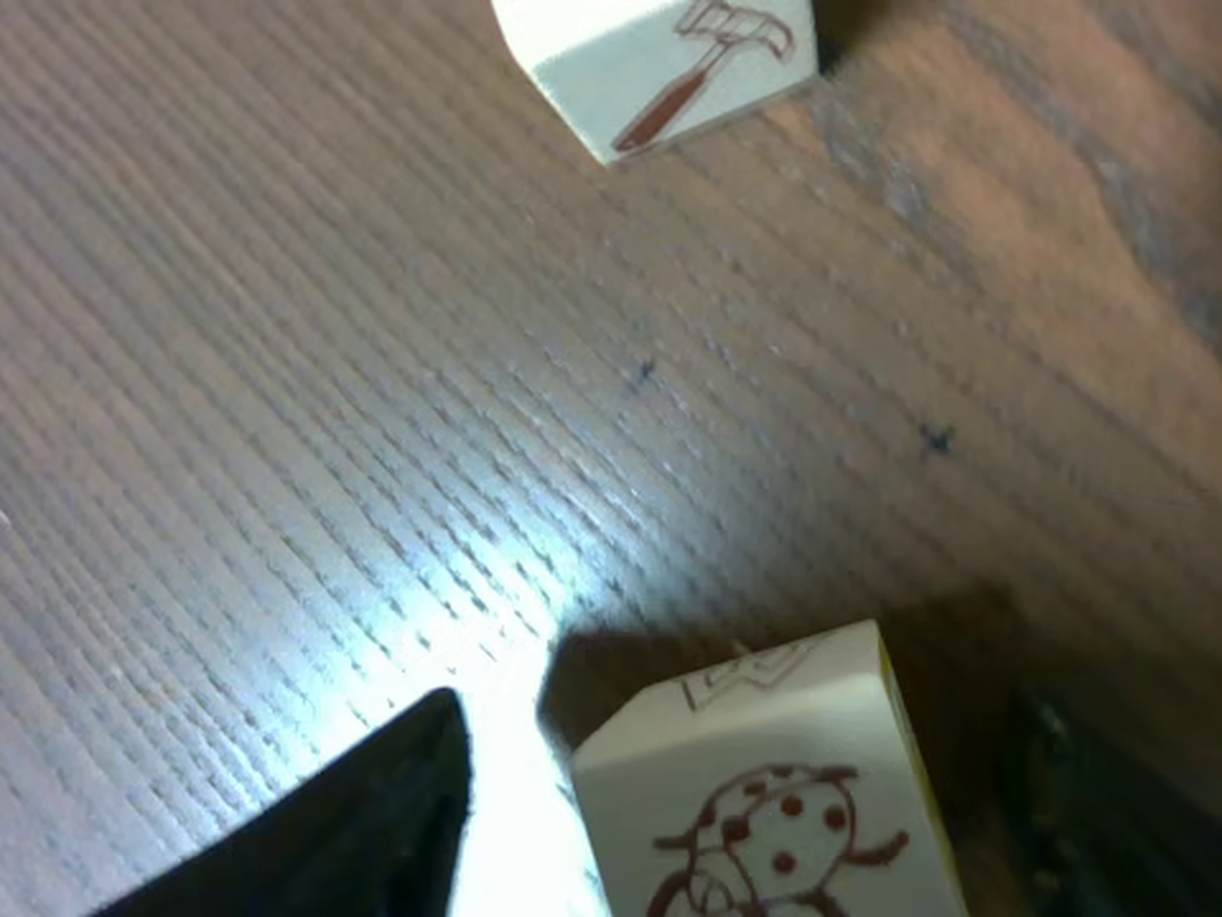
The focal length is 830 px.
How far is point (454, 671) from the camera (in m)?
0.112
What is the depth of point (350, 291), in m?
0.117
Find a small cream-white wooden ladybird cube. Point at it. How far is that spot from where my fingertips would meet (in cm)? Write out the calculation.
Where the fingertips would meet: at (718, 758), depth ≈ 9.5 cm
Small cream-white wooden ladybird cube: at (759, 811), depth ≈ 7.3 cm
Ahead = object depth - fingertip depth = 7.3 - 9.5 = -2.2 cm
Right of the fingertips ≈ 0.4 cm
Down from the fingertips ≈ -0.3 cm
Distance = √(ahead² + right² + down²) = √((-2.2)² + 0.4² + (-0.3)²) = 2.3 cm
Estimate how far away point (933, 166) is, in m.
0.103
